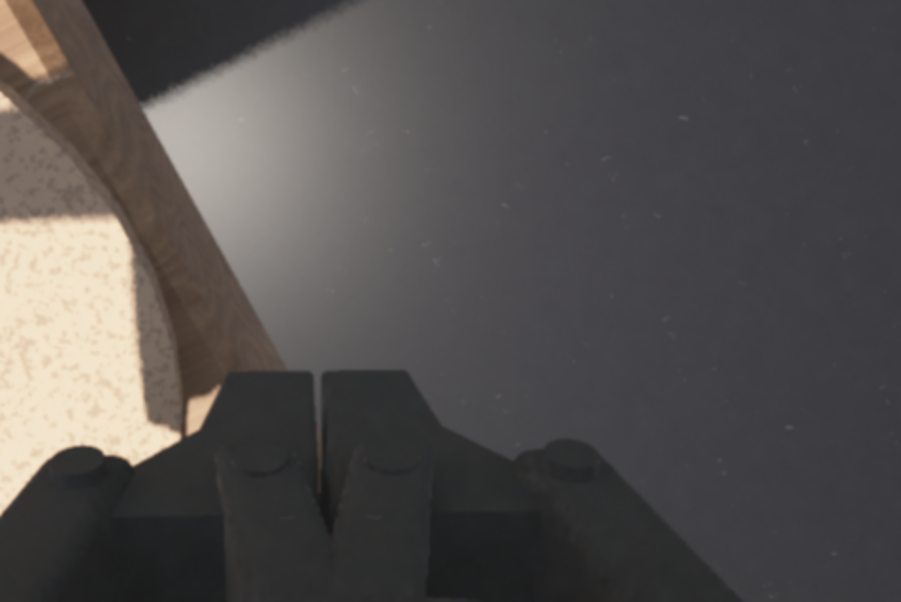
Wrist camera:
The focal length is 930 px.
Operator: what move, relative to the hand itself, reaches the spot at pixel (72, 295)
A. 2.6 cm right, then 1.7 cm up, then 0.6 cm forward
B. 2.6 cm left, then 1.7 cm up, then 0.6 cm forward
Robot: B.
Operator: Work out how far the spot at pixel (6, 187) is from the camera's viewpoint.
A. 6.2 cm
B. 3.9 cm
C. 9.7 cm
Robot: C.
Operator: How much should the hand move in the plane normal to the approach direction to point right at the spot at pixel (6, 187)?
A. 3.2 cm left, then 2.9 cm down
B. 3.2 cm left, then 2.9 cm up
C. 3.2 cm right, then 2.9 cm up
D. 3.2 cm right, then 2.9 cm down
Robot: B.
